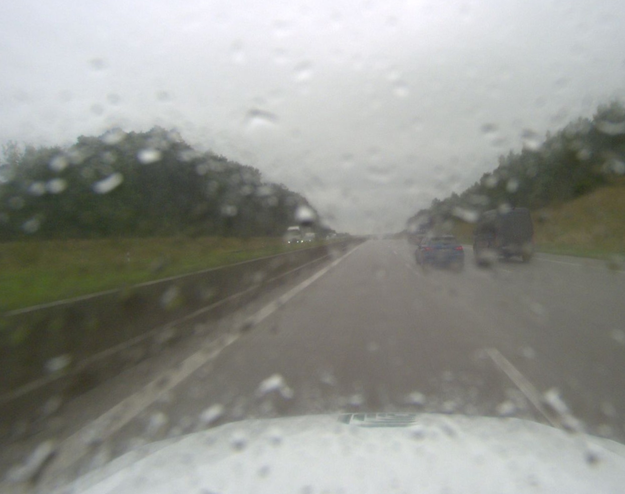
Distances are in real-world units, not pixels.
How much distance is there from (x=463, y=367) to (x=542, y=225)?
1816cm

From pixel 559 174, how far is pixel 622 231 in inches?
1219

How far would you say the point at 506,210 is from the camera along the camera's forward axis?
21348 millimetres

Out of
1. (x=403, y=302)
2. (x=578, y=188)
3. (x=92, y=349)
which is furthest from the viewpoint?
(x=578, y=188)

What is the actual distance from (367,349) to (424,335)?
1.22m

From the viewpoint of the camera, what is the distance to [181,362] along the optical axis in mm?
6083

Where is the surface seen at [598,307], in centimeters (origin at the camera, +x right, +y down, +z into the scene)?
(562, 117, 894)

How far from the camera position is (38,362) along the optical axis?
15.6 feet

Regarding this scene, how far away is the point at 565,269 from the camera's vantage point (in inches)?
813

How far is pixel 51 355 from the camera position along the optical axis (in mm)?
4823

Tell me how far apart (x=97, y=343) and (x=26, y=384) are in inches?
47.3

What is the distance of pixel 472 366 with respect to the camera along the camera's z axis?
5.37 m

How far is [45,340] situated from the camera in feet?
15.7

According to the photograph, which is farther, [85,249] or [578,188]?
[578,188]

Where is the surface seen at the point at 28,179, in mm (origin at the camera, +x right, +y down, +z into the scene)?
(-32303, -7901, 60545)

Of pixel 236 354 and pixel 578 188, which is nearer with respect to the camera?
pixel 236 354

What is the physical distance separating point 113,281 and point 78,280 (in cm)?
48

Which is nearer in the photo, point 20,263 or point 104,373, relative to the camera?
point 104,373

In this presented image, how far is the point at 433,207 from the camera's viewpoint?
65764 millimetres

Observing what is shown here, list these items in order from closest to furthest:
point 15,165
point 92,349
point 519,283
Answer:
point 92,349 < point 519,283 < point 15,165

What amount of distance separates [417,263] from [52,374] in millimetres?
14683

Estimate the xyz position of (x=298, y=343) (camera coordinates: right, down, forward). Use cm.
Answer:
(-14, 134, 697)

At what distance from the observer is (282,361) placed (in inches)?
237
